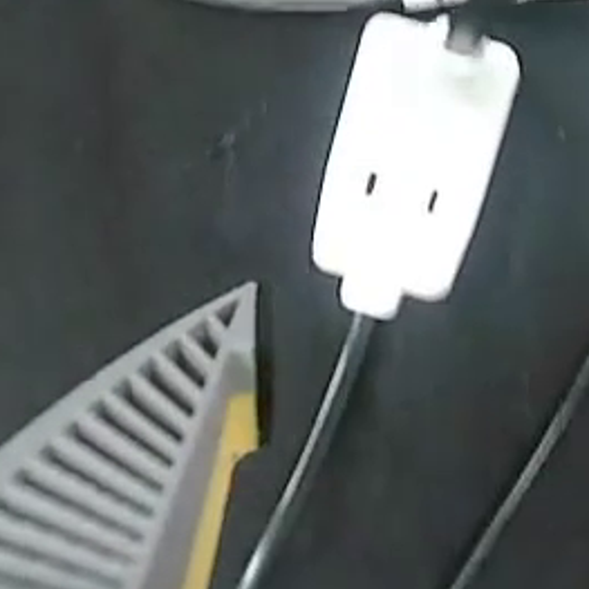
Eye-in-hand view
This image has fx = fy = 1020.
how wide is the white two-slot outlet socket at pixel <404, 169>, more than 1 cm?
yep
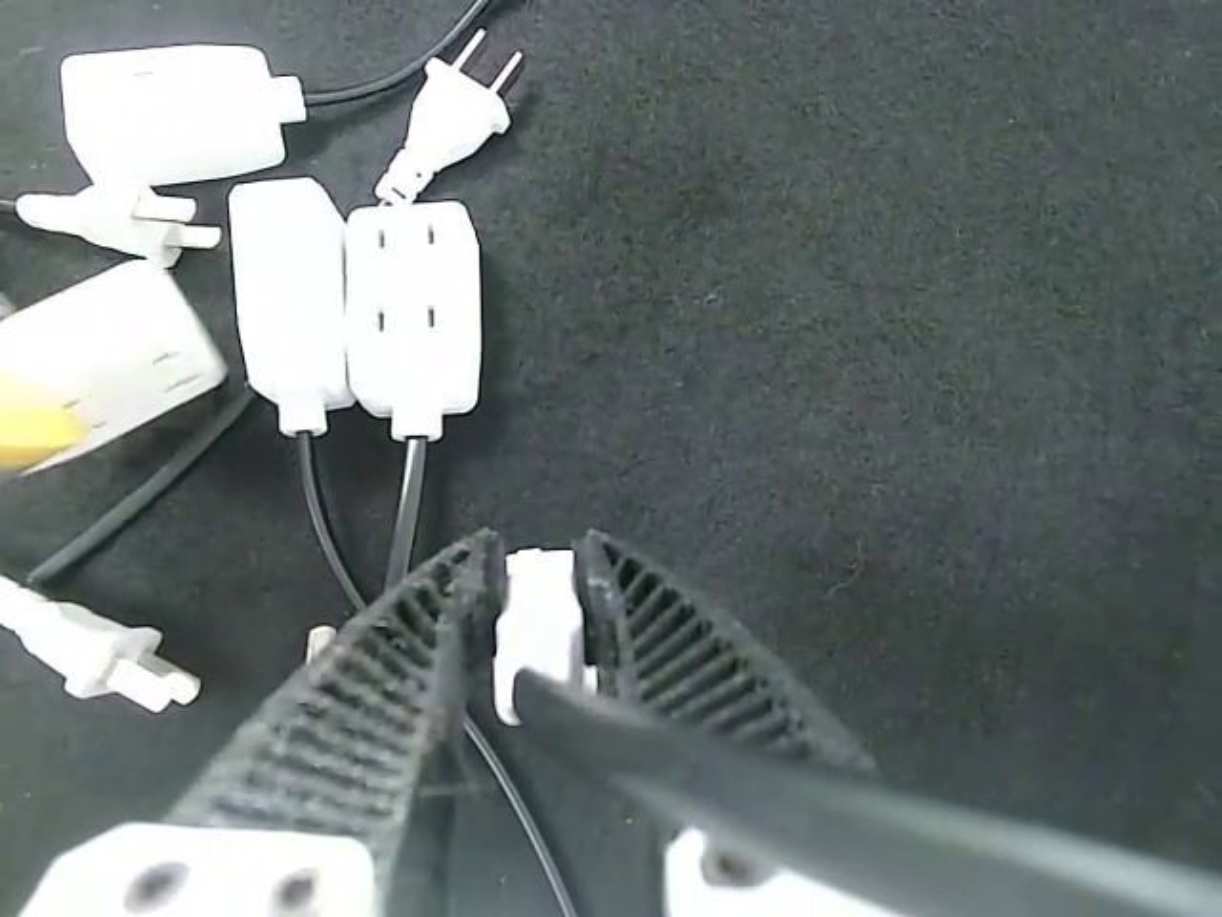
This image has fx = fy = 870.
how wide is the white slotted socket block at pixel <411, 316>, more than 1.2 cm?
yep
